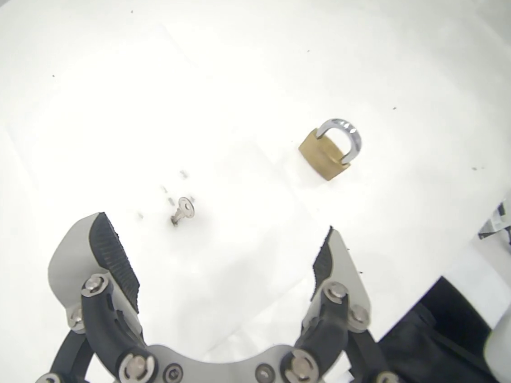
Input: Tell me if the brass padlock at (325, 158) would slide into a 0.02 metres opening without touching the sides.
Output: no
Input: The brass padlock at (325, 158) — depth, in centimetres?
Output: 18.7 centimetres
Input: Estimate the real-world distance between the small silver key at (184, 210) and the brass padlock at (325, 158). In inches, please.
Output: 5.2 inches
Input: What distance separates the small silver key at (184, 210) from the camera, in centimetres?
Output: 19.4 centimetres
